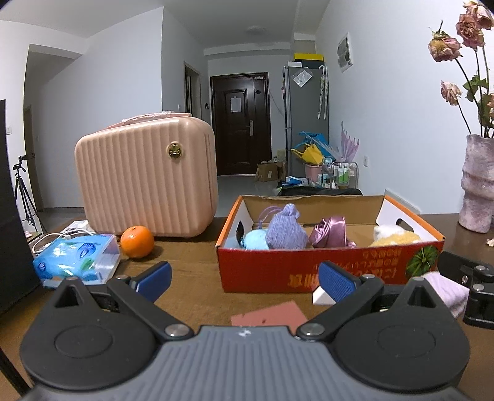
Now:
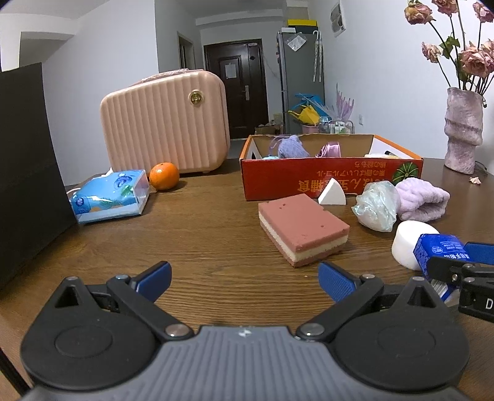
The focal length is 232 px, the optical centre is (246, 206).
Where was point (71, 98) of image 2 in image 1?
[75, 120]
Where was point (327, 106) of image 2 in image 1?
[331, 146]
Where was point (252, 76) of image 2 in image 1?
[257, 110]
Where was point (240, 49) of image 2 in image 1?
[246, 83]
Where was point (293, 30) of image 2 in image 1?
[300, 64]
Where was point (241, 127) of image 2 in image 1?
[244, 163]
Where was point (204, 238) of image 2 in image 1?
hidden
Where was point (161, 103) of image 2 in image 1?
[136, 154]
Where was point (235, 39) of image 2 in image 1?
[241, 71]
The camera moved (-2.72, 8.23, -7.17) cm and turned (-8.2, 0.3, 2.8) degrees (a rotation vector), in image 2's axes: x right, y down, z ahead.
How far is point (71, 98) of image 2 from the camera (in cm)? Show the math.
In image 1: (75, 120)
Lens distortion: too large to triangulate
Depth ~ 231.4 cm
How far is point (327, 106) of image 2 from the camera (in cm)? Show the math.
In image 1: (331, 146)
Lens distortion: too large to triangulate
Depth ~ 257.1 cm
